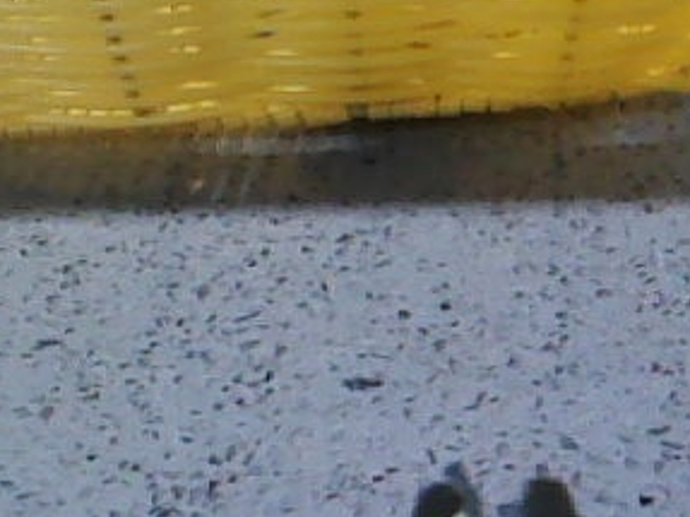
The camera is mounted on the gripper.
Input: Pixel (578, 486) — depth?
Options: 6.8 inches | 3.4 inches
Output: 6.8 inches
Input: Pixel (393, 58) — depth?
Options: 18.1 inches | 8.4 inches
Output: 8.4 inches
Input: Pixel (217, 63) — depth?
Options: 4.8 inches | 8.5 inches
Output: 8.5 inches
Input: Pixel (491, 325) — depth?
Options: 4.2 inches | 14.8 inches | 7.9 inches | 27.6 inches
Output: 7.9 inches
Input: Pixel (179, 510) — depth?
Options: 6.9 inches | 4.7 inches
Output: 6.9 inches
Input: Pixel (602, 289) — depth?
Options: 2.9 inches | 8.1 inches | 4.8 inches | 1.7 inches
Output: 8.1 inches
